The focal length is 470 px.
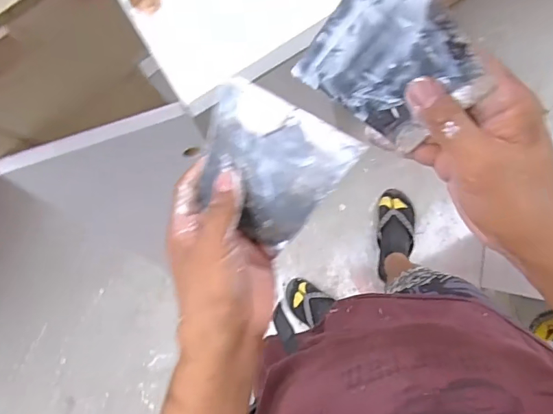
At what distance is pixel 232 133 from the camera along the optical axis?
0.332 m

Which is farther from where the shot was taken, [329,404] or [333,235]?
[333,235]

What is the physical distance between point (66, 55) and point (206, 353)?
482 mm

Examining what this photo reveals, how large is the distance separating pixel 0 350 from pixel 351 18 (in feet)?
4.891

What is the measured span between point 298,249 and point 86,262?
631 millimetres

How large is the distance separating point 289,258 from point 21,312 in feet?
2.648

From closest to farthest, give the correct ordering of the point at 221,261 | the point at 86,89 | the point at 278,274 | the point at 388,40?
the point at 388,40 → the point at 221,261 → the point at 86,89 → the point at 278,274

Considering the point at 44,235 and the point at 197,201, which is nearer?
the point at 197,201

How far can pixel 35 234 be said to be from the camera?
4.465 ft

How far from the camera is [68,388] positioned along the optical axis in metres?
1.371

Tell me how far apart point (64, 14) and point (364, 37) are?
422 millimetres

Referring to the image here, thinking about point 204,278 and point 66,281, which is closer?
point 204,278

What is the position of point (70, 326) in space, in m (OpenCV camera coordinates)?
(-0.610, 0.354, 1.379)

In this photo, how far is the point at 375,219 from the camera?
1344 mm

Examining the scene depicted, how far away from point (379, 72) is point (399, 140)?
5.0cm

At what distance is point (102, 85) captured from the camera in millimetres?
730

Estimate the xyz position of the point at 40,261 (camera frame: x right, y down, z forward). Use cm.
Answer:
(-69.2, 16.0, 136.4)

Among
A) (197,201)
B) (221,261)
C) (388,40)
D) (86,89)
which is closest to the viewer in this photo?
(388,40)

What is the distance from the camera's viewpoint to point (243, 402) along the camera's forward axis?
0.329 metres

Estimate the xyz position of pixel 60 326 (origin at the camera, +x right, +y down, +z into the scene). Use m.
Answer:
(-0.638, 0.353, 1.372)

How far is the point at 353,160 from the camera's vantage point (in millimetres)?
312

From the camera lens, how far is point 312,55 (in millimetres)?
312

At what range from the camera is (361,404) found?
274 mm
